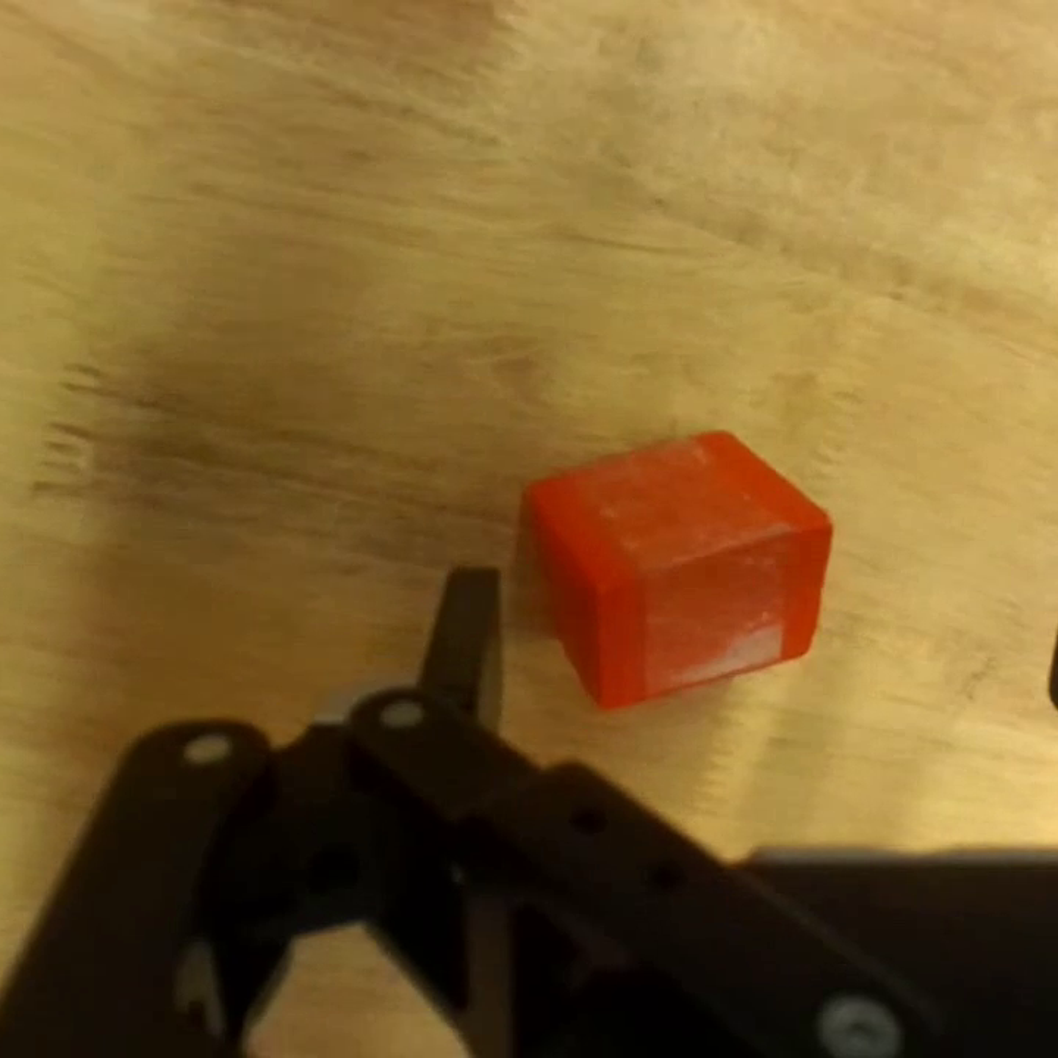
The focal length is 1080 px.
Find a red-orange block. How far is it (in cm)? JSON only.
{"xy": [684, 572], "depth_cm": 16.4}
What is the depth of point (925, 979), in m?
0.081
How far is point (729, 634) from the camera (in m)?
0.177
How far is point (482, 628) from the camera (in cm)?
13.6
